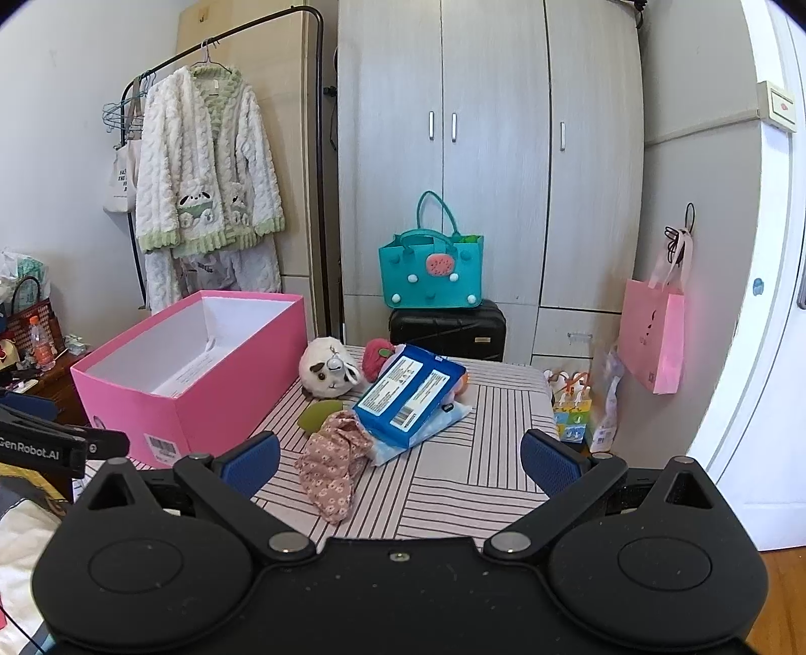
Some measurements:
Is the white plush toy too wide for a 32 mm grip?
A: Yes
B: No
-> A
Consider the pink paper bag at (x=653, y=315). Is the pink box at (x=214, y=335) to its right or its left in the image?
A: right
B: left
-> B
Direction in the image for moving the teal bag at (x=429, y=269) to the white plush toy? Pick up or down.
A: up
B: down
-> B
What depth direction, closer to the camera or farther from it, takes the pink box at (x=214, y=335) to the teal bag at (x=429, y=269)?
A: closer
B: farther
-> B
As the image shows it, is the pink paper bag at (x=653, y=315) left or right of the white plush toy?
A: right
B: left
-> A
